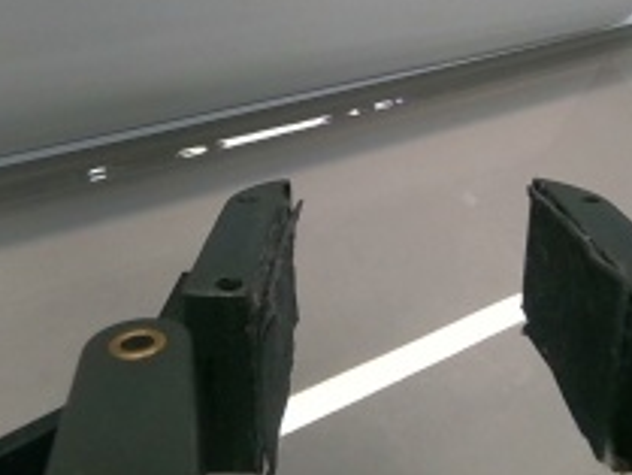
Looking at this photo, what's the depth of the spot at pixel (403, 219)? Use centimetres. 16.8
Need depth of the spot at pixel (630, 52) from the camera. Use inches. 8.9
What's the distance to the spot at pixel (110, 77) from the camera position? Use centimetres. 14.7
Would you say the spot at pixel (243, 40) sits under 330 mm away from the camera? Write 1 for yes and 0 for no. 1
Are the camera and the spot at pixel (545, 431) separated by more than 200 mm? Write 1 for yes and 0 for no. 0
